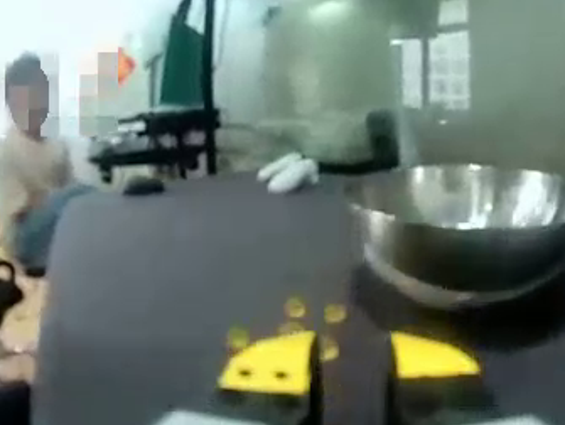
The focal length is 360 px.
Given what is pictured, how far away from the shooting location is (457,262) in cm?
17.6

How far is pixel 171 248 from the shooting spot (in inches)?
15.95

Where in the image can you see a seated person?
(26, 169)

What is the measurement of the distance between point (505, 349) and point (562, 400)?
0.059m

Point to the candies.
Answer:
(294,311)

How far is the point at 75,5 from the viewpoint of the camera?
7.694 feet

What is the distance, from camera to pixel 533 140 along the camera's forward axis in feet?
1.650

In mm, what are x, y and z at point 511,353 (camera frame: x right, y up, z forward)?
(139, -95, 178)

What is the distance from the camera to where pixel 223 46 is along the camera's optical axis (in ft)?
5.334

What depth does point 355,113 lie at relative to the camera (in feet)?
2.994

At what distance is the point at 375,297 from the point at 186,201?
437 mm

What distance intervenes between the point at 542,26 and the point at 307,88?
752mm

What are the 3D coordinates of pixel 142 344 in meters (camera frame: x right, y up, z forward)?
(-0.103, -0.095, 0.228)

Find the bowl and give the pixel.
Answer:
(473, 228)

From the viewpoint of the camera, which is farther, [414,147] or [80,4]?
[80,4]

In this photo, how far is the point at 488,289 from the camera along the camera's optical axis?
0.177 meters

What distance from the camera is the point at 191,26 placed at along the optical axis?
0.892 metres

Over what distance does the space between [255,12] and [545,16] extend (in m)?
1.163

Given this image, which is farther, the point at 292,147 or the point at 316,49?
the point at 292,147

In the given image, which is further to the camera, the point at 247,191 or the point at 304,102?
the point at 304,102
